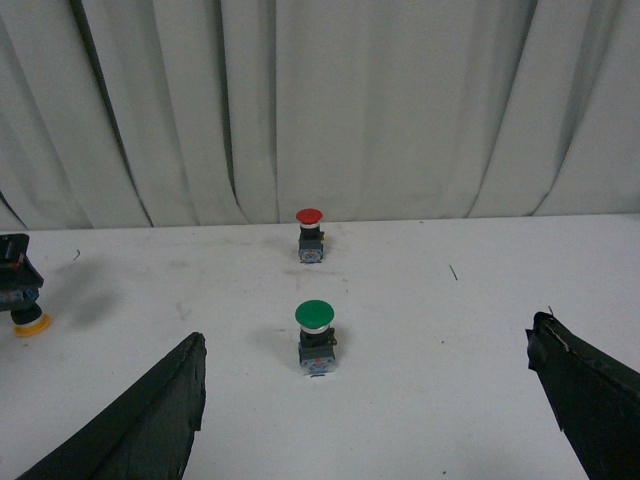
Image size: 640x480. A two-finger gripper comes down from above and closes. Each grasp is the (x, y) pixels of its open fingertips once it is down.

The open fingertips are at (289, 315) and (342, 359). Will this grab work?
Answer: Yes

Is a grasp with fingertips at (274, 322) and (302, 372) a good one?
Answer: No

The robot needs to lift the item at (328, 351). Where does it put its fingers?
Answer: [[288, 336], [344, 333]]

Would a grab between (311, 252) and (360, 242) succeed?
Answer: No

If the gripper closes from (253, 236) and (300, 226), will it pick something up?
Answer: No

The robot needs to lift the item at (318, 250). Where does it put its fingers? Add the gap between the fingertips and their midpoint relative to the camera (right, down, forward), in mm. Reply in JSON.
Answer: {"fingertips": [[287, 234], [334, 232]], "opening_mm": 70, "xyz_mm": [-14, -17, 587]}

